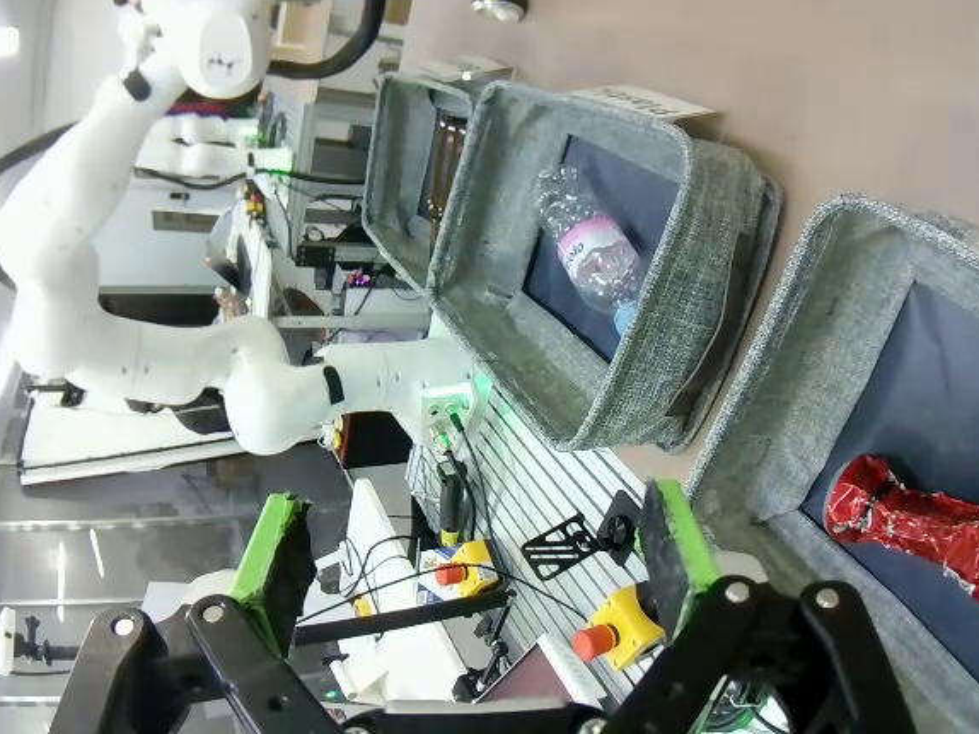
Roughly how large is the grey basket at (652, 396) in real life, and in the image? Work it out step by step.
True size: about 22.5 cm
Edge pixels: (548, 442), (641, 115)
Size in pixels = sqrt((641 - 548)^2 + (442 - 115)^2) = 340 px
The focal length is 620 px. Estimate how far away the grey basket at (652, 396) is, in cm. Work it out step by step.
Distance = focal length * true size / size in pixels = 620 * 22.5 / 340 = 41.0 cm
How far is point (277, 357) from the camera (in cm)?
88.3
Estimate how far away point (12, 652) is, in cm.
44.6
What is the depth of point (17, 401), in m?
3.416
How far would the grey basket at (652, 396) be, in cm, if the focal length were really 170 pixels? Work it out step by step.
Distance = focal length * true size / size in pixels = 170 * 22.5 / 340 = 11.2 cm
